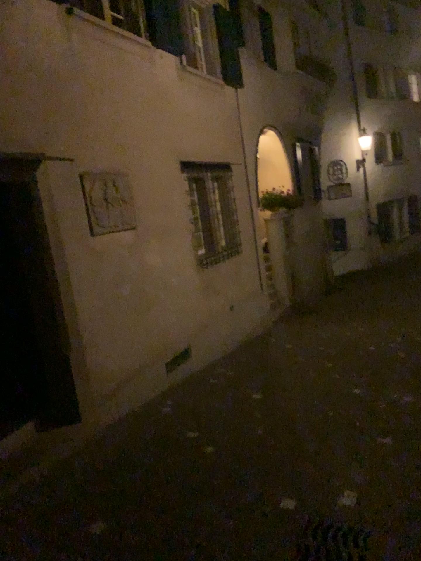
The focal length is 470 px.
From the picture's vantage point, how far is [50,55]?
4129mm

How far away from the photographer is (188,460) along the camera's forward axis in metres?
3.60

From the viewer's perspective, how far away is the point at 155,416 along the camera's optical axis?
4.56 m

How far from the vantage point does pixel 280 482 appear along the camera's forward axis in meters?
3.18

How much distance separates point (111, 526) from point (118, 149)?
3.55m

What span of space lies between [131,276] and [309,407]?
2.24 m

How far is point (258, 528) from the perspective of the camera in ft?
8.82

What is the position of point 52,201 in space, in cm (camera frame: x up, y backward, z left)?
(62, -403, 134)

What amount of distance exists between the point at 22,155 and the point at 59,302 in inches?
49.1

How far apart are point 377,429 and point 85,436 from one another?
2.48 m

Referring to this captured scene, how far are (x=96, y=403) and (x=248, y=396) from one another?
5.06 ft

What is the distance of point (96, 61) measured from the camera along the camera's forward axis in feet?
15.5

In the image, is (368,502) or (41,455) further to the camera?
(41,455)

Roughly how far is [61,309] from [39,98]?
1.79m

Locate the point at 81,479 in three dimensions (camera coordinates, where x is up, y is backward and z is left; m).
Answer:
(-1.48, -3.39, 0.93)

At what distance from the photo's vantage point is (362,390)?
15.9 feet

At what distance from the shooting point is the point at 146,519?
2.83 metres

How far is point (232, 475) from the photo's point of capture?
131 inches

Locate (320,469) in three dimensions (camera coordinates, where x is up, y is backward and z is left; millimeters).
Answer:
(-1378, -3326, -783)
